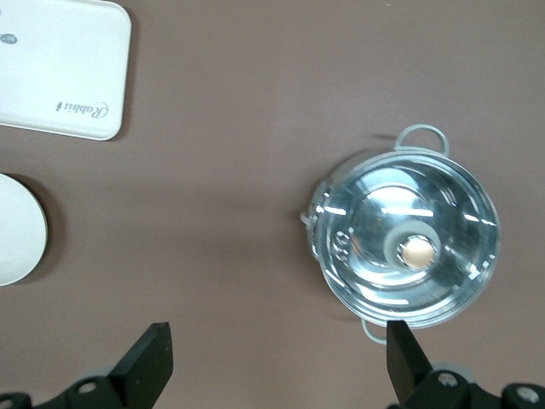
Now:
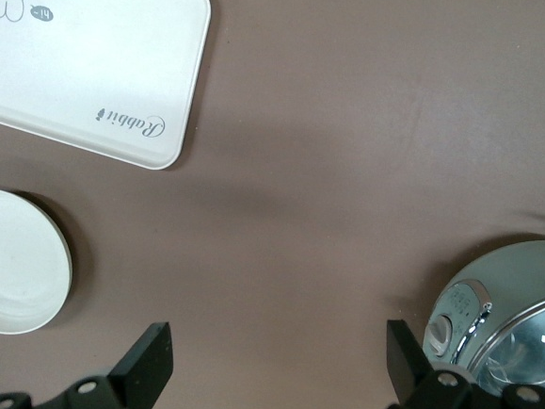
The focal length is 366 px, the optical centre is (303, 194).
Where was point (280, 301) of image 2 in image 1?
[208, 228]
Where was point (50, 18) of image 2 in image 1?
[15, 41]
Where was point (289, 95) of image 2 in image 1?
[193, 75]
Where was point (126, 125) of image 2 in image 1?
[79, 112]
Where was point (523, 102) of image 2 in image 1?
[351, 59]
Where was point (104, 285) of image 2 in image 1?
[74, 238]
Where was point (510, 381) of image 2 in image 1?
[369, 248]
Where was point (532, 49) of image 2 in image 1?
[349, 24]
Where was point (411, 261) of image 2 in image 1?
[297, 182]
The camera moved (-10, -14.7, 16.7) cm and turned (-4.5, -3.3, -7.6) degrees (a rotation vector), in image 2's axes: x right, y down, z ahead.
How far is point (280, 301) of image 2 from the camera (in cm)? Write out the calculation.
In image 1: (208, 228)
Lens distortion: small
With the camera's turn undone = (208, 228) rotated by (4.5, 3.3, 7.6) degrees = (229, 188)
Disparity in y = 188 - 301 = -113 px
Pixels from centre = 188 - 194 = -6 px
Depth = (focal length * move down - pixels from centre * move ahead) / disparity = (366 * (-14.7) - (-6) * 16.7) / (-113) = (-5380.2 - (-100.2)) / (-113) = -5280 / (-113) = 46.7 cm
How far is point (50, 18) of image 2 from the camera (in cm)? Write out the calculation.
In image 1: (15, 41)
Lens distortion: small
With the camera's turn undone = (15, 41) rotated by (4.5, 3.3, 7.6) degrees = (61, -23)
Disparity in y = -23 - 18 = -41 px
Pixels from centre = -23 - 194 = -217 px
Depth = (focal length * move down - pixels from centre * move ahead) / disparity = (366 * (-14.7) - (-217) * 16.7) / (-41) = (-5380.2 - (-3623.9)) / (-41) = -1756.3 / (-41) = 42.8 cm
